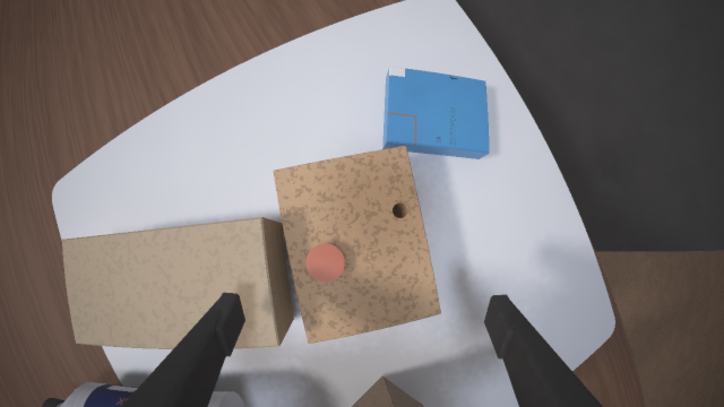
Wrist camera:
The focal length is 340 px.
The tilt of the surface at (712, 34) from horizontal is 90°.
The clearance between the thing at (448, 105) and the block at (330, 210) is 0.6 centimeters.
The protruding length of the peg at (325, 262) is 0.6 centimeters.
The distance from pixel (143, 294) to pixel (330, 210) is 10.2 centimeters.
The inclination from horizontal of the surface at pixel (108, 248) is 0°.
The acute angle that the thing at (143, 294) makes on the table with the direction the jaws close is 7°.
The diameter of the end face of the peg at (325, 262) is 1.8 centimeters.
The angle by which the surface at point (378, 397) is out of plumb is 0°.
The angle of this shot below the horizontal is 82°.
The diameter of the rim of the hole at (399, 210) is 0.8 centimeters.
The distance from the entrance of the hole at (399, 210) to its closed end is 1.4 centimeters.
